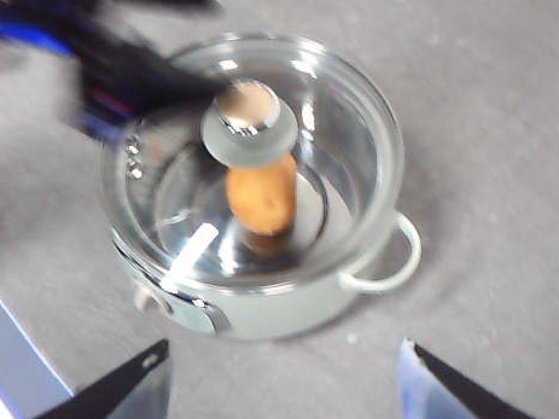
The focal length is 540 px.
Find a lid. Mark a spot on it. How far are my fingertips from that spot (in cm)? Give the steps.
Where the fingertips would meet: at (286, 353), depth: about 13.4 cm
Lid: at (174, 222), depth: about 52.0 cm
Forward = object depth - fingertip depth = 52.0 - 13.4 = 38.6 cm
Right of the fingertips: about -10.8 cm
Down from the fingertips: about -5.0 cm
Distance = sqrt(forward^2 + right^2 + down^2) = sqrt(38.6^2 + (-10.8)^2 + (-5.0)^2) = 40.4 cm
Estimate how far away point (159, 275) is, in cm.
39.8
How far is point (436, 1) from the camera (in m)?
0.678
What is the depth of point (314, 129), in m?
0.508
